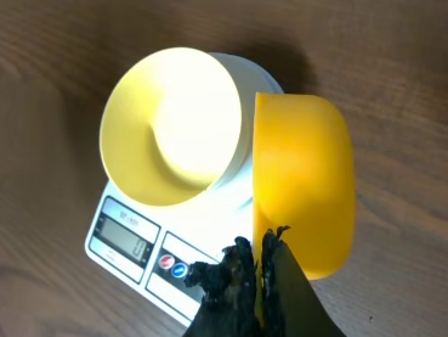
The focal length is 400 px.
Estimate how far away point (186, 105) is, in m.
0.329
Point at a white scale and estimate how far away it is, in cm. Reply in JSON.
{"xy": [146, 241], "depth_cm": 34.4}
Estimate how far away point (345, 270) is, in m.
0.299
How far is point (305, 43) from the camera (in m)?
0.354
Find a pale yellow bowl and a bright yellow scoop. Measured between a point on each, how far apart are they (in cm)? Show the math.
Pale yellow bowl: pixel (170, 132), depth ≈ 33.3 cm
Bright yellow scoop: pixel (313, 214), depth ≈ 11.1 cm
Difference in the image plane ≈ 8.6 cm
Depth difference = 33.3 − 11.1 = 22.2 cm
Straight-line distance = √(difference in the image plane² + depth difference²) = √(8.6² + 22.2²) = 23.8 cm
